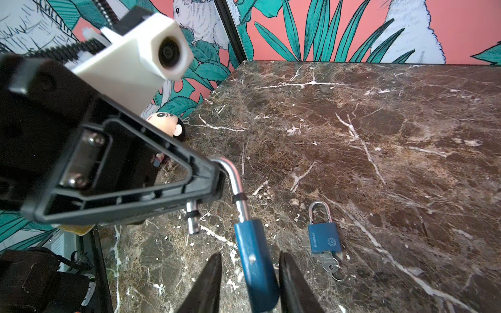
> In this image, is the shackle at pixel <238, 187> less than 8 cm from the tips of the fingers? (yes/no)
Yes.
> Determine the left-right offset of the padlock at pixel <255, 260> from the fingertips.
0.4 cm right.
